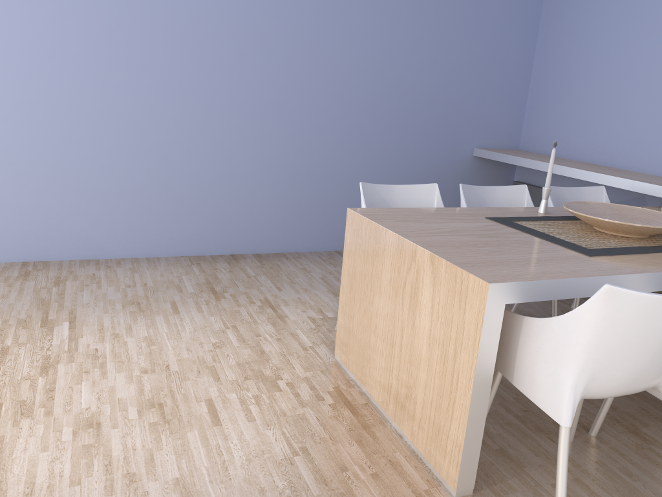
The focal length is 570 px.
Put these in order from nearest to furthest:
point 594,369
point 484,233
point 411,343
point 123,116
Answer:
point 594,369 < point 411,343 < point 484,233 < point 123,116

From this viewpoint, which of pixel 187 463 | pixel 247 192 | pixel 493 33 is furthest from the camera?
pixel 493 33

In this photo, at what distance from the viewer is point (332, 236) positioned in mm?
4437

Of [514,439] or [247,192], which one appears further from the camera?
[247,192]

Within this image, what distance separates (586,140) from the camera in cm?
421

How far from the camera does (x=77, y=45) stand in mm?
3434

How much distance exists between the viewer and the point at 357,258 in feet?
7.97

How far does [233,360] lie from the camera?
259cm

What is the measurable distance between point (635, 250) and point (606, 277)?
1.51ft

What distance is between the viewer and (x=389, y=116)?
4.34 metres

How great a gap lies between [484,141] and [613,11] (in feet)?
4.18

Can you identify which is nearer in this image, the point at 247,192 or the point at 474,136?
the point at 247,192

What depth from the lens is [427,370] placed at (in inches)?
76.5

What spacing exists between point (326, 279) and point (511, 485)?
6.83 feet

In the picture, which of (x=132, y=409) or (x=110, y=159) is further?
(x=110, y=159)

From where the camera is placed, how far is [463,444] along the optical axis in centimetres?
176

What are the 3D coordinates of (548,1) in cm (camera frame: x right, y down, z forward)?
(171, -194, 452)

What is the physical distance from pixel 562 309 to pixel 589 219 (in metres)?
1.40

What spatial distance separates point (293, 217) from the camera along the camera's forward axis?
14.0 ft

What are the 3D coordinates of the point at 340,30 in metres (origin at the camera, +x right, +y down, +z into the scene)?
(0.07, -1.53, 4.01)

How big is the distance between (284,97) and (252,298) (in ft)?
4.89

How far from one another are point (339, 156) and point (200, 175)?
3.41 feet

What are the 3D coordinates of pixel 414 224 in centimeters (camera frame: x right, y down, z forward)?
(33, -9, 228)
